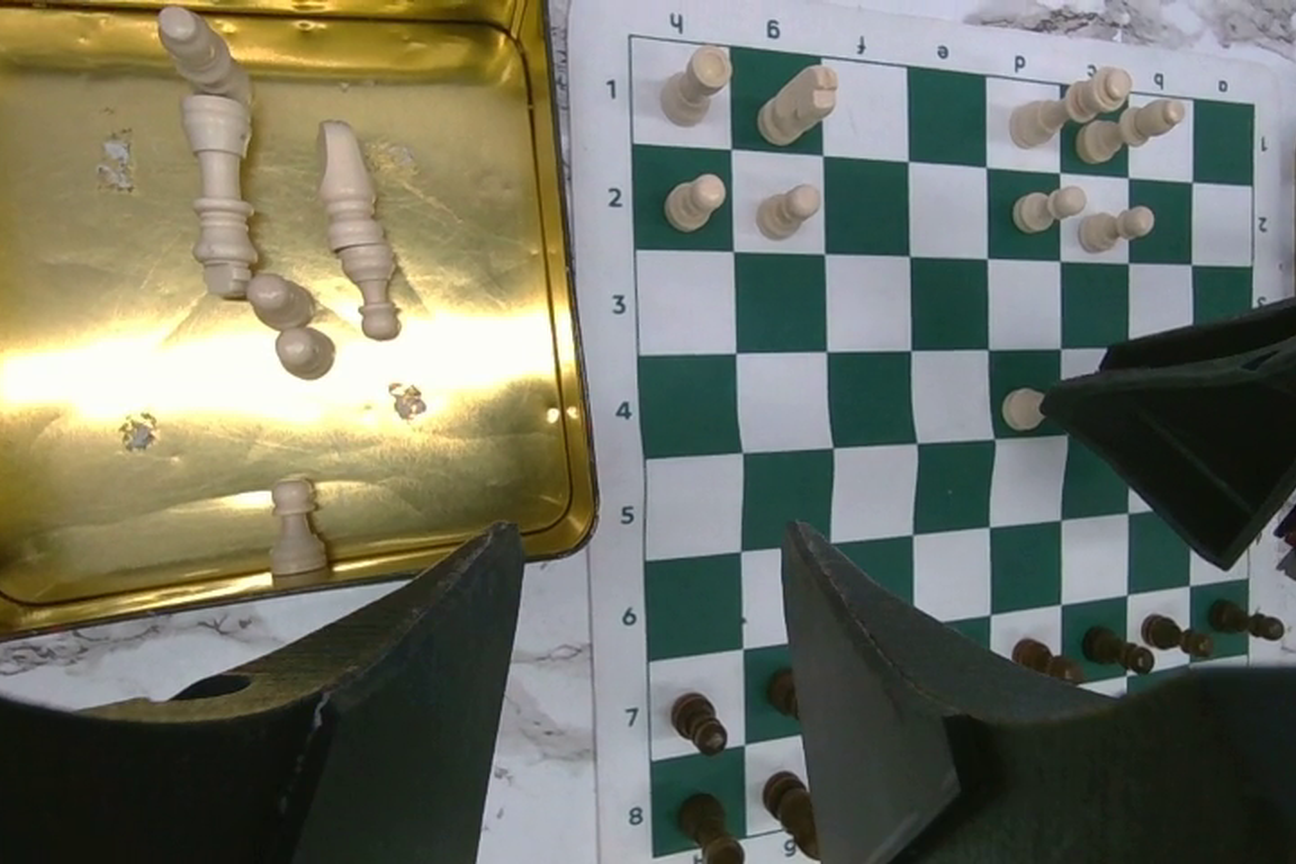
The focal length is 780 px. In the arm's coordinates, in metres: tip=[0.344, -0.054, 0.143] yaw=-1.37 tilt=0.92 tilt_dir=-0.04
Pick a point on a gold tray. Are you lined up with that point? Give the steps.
Gold tray: pixel (83, 355)
Going straight down, the gripper lands at: (555, 500)
Offset right in the picture: about -0.137 m
Offset up in the picture: about 0.045 m
Picture right, in the arm's axes = (cos(yaw), sin(yaw)) = (cos(-1.37), sin(-1.37)) = (0.199, -0.980)
Picture up, in the arm's axes = (-sin(yaw), cos(yaw)) = (0.980, 0.199)
Move = offset right * picture right + offset up * picture up = -0.137 * (0.199, -0.980) + 0.045 * (0.980, 0.199) = (0.017, 0.143) m
New position = tip + move = (0.344, -0.054) + (0.017, 0.143) = (0.361, 0.089) m
Length of the move = sqrt(0.017^2 + 0.143^2) = 0.144 m
Lined up (within 0.02 m)? 0.144 >= 0.02, so no
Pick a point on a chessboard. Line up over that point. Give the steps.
Chessboard: pixel (810, 359)
Going straight down, the gripper lands at: (555, 500)
Offset right in the picture: about 0.097 m
Offset up in the picture: about 0.052 m
Picture right, in the arm's axes = (cos(yaw), sin(yaw)) = (cos(-1.37), sin(-1.37)) = (0.199, -0.980)
Picture up, in the arm's axes = (-sin(yaw), cos(yaw)) = (0.980, 0.199)
Move = offset right * picture right + offset up * picture up = 0.097 * (0.199, -0.980) + 0.052 * (0.980, 0.199) = (0.070, -0.085) m
New position = tip + move = (0.344, -0.054) + (0.070, -0.085) = (0.414, -0.139) m
Length of the move = sqrt(0.070^2 + (-0.085)^2) = 0.110 m
Lined up to begin with (within 0.02 m)? 0.110 >= 0.02, so no
